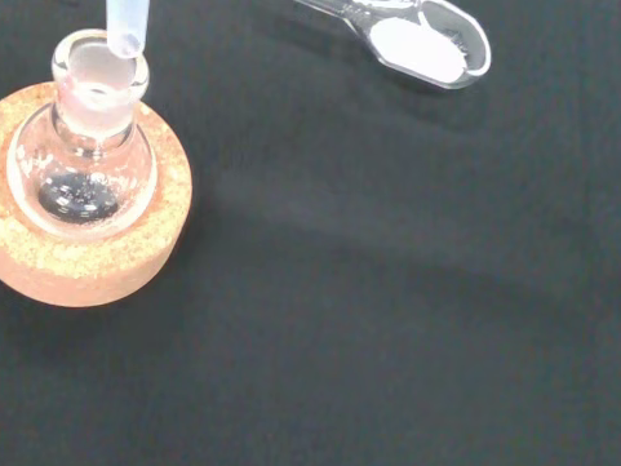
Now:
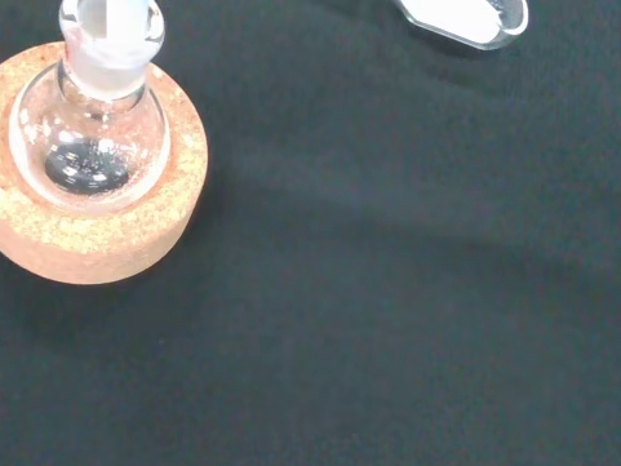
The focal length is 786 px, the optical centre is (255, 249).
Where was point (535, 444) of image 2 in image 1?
[497, 458]
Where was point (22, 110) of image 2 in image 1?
[19, 145]
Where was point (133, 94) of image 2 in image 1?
[121, 133]
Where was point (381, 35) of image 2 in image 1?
[354, 74]
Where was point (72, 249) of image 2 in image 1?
[65, 274]
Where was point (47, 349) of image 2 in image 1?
[39, 367]
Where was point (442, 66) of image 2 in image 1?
[411, 103]
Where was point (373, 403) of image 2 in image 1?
[346, 419]
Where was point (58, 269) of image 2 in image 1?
[52, 292]
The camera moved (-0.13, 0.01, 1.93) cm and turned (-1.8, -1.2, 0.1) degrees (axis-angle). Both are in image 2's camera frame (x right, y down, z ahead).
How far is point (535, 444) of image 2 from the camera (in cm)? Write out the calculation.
Match in image 1: (497, 458)
Lens distortion: small
Corrected for the turn = (497, 458) rotated by (1.8, 1.2, -0.1) degrees = (514, 433)
Disparity in x = 514 - 535 = -21 px
Pixels from centre = 514 - 255 = 259 px
Depth = (focal length * move right - pixels from centre * move ahead) / disparity = (786 * (-0.13) - 259 * 1.93) / (-21) = (-102.18 - 499.87) / (-21) = -602.05 / (-21) = 28.7 cm
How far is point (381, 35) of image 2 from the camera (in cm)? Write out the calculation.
Match in image 1: (354, 74)
Lens distortion: small
Corrected for the turn = (354, 74) rotated by (1.8, 1.2, -0.1) degrees = (371, 47)
Disparity in y = 47 - 35 = 12 px
Pixels from centre = 47 - 249 = -202 px
Depth = (focal length * move down - pixels from centre * move ahead) / disparity = (786 * 0.01 - (-202) * 1.93) / 12 = (7.86 - (-389.86)) / 12 = 397.72 / 12 = 33.1 cm
